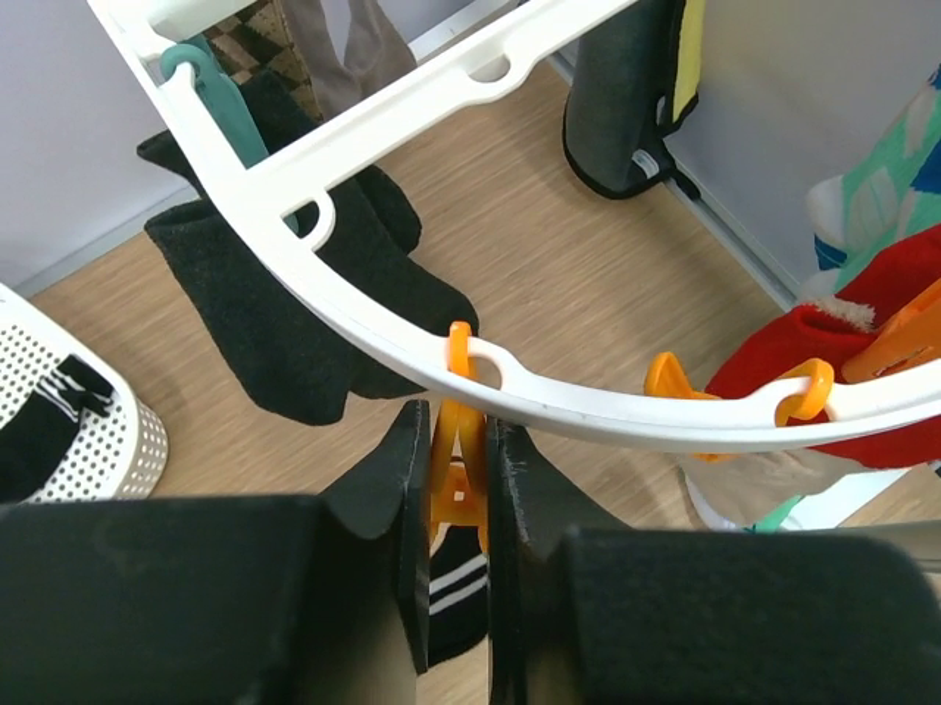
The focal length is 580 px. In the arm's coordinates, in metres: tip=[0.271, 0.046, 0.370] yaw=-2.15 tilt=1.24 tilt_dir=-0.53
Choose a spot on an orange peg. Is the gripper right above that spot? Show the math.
Orange peg: at (458, 492)
Going straight down, the gripper lands at: (461, 421)
Error right in the picture ≈ 0.000 m
Error up in the picture ≈ -0.019 m
Picture right, in the arm's axes = (cos(yaw), sin(yaw)) = (cos(-2.15), sin(-2.15)) = (-0.547, -0.837)
Picture up, in the arm's axes = (-sin(yaw), cos(yaw)) = (0.837, -0.547)
Move = error right * picture right + error up * picture up = 0.000 * (-0.547, -0.837) + (-0.019) * (0.837, -0.547) = (-0.016, 0.010) m
Target = tip + move = (0.271, 0.046) + (-0.016, 0.010) = (0.255, 0.056) m
Distance to move = sqrt((-0.016)^2 + 0.010^2) = 0.019 m
Lined up (within 0.02 m)? 0.019 < 0.02, so yes
